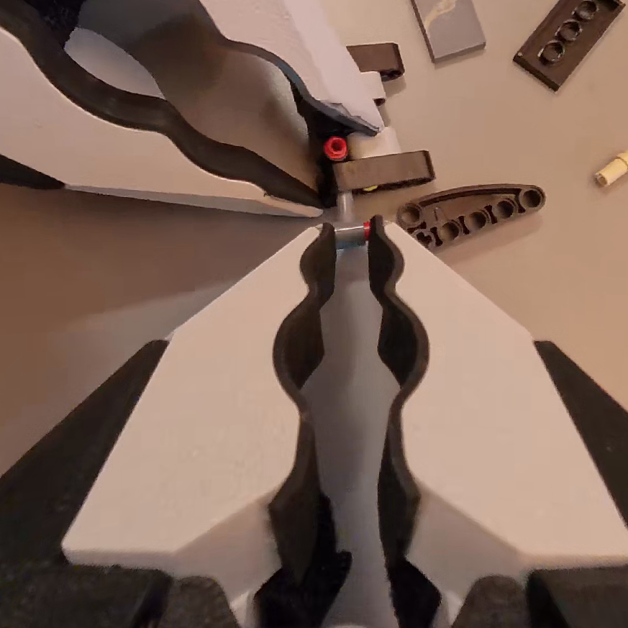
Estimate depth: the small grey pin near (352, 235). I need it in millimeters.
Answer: It's roughly 155 millimeters from the lens.
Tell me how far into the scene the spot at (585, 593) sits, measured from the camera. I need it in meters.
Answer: Approximately 0.060 meters.
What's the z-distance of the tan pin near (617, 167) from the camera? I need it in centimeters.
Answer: Maybe 15.3 centimeters.
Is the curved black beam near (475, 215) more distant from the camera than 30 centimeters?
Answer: No.
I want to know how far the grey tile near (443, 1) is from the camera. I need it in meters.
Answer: Roughly 0.161 meters from the viewpoint.
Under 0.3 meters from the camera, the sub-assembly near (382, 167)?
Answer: Yes.
